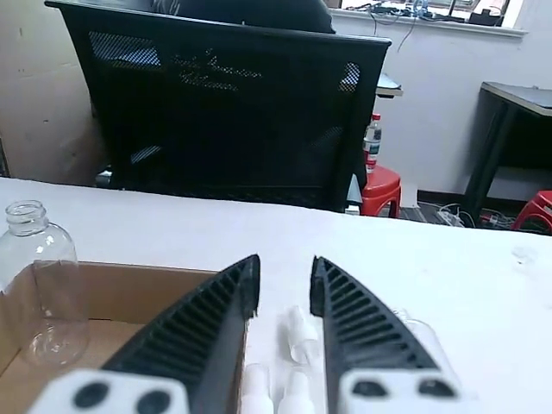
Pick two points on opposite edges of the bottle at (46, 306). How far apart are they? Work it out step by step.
True size ≈ 12.0 cm
Edge pixels: (23, 201), (59, 365)
Apparent size = sqrt((59 - 23)^2 + (365 - 201)^2) = 168 px
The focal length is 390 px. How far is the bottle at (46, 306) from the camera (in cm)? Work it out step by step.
Distance = focal length * true size / apparent size = 390 * 12.0 / 168 = 27.9 cm
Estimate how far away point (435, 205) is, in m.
2.316
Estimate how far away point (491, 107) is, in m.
2.159
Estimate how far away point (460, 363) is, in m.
0.321
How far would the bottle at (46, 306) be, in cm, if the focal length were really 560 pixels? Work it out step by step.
Distance = focal length * true size / apparent size = 560 * 12.0 / 168 = 40.0 cm
